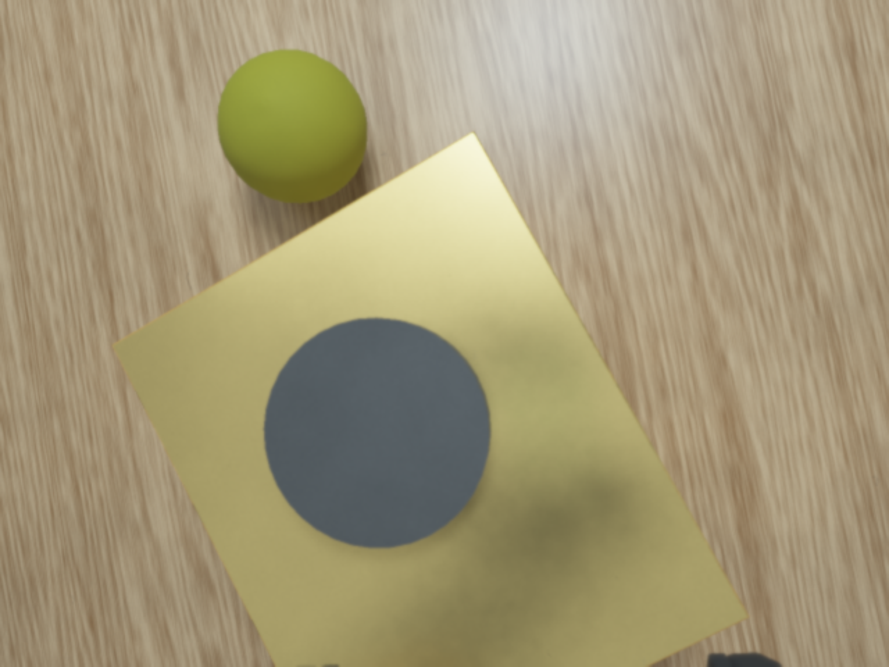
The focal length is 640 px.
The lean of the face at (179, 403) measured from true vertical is 90°.
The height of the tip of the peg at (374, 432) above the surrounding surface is 0.8 centimeters.
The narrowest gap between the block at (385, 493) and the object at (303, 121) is 1.9 centimeters.
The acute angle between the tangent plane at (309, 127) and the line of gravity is 54°.
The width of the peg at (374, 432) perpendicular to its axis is 5.2 centimeters.
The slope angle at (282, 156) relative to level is 37°.
